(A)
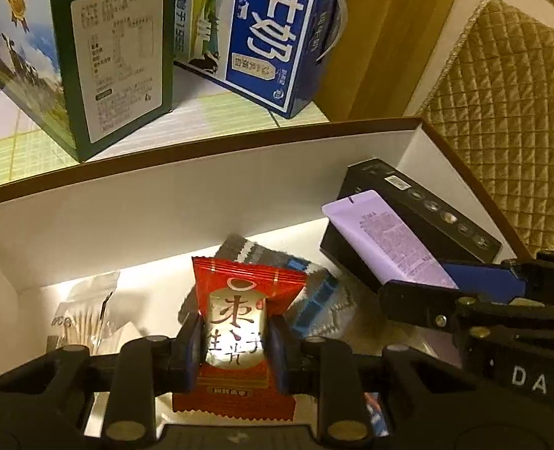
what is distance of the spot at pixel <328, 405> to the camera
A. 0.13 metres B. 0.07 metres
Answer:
B
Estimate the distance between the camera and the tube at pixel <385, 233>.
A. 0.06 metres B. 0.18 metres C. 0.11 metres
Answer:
B
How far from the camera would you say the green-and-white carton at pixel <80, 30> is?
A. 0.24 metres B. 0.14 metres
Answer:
A
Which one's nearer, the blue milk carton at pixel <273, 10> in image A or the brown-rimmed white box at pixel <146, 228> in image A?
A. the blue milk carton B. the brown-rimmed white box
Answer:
B
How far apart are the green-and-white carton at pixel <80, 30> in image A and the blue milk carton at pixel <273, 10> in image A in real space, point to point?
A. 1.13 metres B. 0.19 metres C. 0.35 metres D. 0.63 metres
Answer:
B
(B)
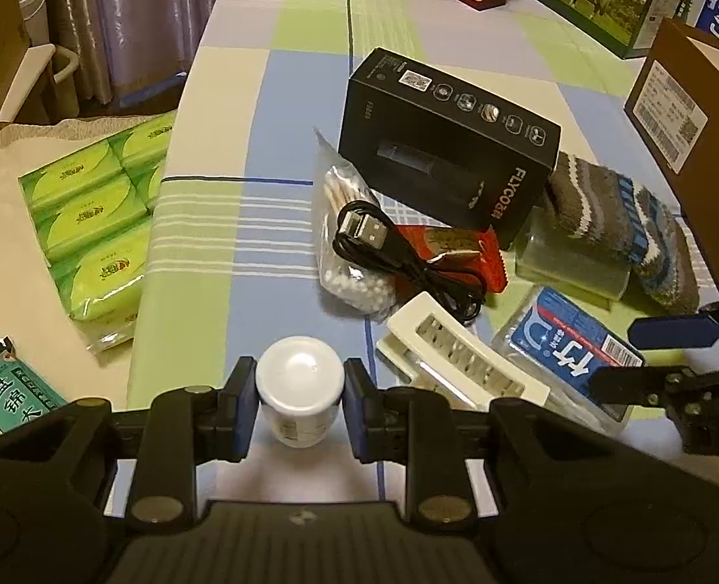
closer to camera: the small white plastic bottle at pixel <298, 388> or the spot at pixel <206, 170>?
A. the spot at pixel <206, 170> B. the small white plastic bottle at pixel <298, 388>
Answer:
B
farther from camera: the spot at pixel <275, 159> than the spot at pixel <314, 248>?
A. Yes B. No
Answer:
A
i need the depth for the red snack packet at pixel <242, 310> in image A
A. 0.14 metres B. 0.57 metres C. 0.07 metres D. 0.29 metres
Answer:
A
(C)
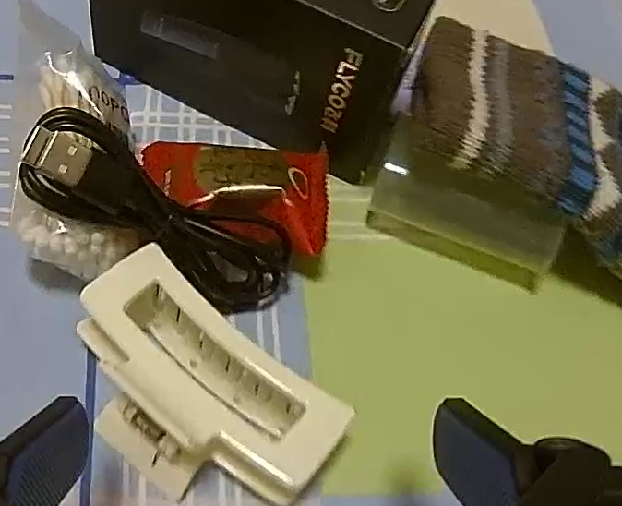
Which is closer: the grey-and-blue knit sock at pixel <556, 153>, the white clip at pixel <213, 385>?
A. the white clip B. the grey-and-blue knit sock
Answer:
A
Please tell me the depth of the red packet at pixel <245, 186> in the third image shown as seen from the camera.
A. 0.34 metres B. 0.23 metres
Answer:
B
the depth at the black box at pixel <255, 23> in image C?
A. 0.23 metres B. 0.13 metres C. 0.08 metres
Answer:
A
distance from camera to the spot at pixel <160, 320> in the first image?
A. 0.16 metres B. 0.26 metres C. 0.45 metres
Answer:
B
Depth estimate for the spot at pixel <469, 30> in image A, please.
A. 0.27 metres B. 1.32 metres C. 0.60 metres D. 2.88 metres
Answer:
C
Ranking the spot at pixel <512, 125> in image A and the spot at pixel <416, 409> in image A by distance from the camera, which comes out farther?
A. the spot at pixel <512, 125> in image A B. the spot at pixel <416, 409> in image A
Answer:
A
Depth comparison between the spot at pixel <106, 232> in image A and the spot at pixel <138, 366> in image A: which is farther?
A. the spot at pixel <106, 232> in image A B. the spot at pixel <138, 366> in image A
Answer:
A
